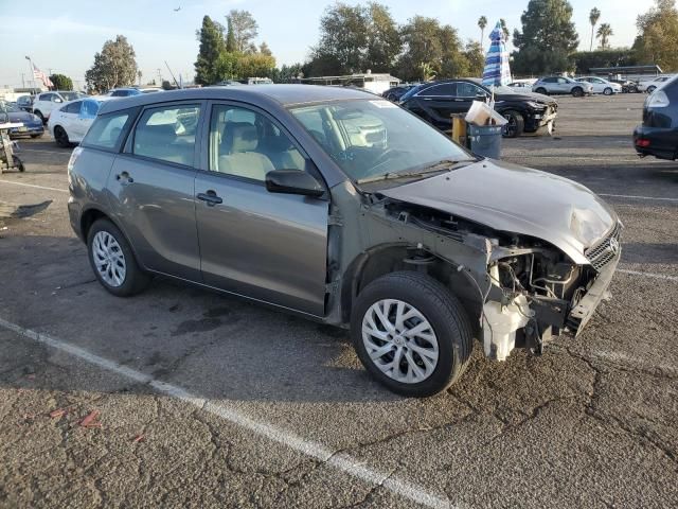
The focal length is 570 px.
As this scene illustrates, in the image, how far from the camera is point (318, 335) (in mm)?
4215

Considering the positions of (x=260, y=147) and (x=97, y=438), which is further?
(x=260, y=147)

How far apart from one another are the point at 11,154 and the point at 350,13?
7228 cm

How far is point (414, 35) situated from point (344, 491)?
3130 inches

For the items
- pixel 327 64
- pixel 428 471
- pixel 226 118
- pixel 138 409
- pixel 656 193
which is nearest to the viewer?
pixel 428 471

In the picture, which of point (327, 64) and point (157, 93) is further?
point (327, 64)

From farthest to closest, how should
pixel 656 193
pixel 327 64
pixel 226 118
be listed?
1. pixel 327 64
2. pixel 656 193
3. pixel 226 118

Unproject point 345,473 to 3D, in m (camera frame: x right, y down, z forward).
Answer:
(0.03, 1.06, 2.77)

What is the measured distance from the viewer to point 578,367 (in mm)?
3623

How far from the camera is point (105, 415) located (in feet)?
11.0

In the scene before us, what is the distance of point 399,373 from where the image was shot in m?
3.37

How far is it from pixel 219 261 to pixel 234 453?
1584 mm

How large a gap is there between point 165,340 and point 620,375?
3111mm

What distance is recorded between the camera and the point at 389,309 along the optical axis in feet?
10.9

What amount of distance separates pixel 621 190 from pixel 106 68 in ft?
269

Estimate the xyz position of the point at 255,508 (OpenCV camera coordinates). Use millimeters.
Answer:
(-372, 1134, 2564)

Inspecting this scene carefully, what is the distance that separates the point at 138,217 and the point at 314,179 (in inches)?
73.2

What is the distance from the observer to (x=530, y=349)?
3.21 metres

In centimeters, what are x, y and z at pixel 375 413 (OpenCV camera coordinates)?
(21, 89, 324)

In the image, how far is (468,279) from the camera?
3072 millimetres

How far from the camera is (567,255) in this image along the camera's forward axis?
3031 millimetres

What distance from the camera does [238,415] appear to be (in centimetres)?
329

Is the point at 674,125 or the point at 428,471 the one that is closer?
the point at 428,471
